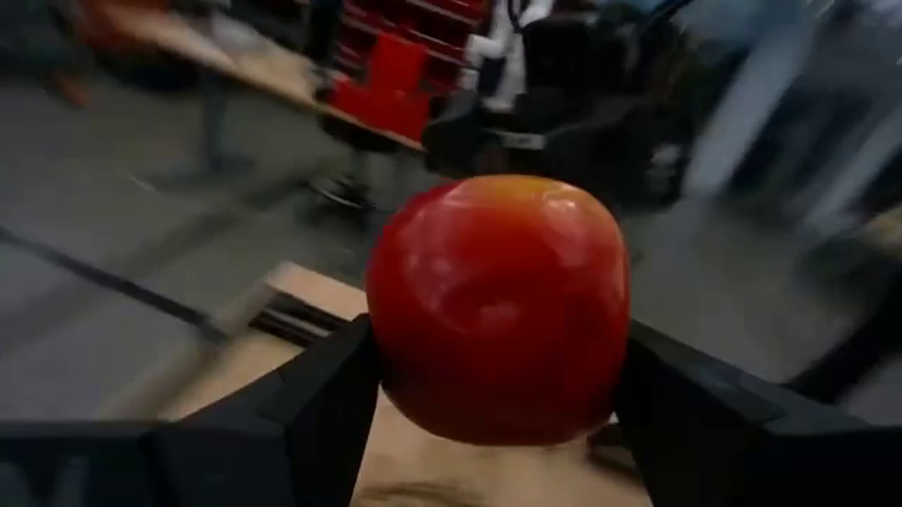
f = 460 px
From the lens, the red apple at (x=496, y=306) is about 8 cm away.
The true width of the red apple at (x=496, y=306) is 5 cm.
